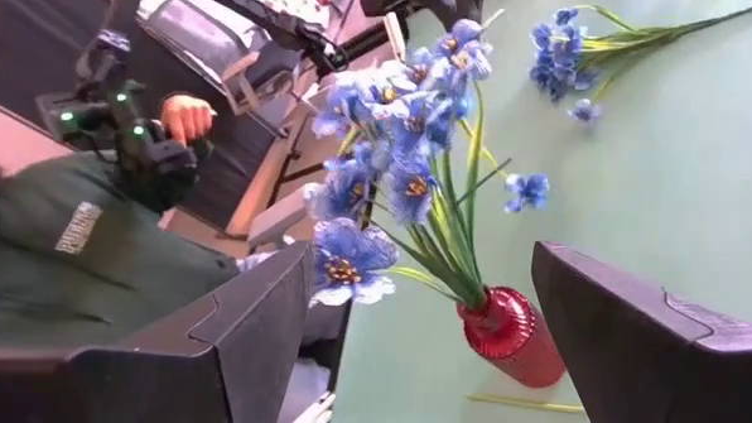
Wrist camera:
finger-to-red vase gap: 221 mm
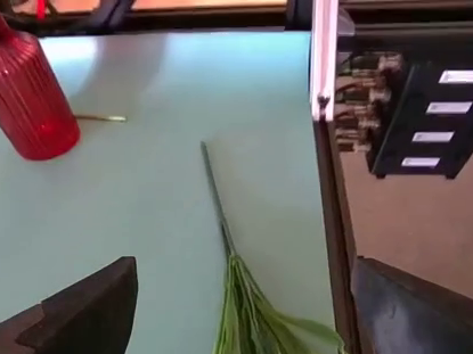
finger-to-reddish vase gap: 245 mm
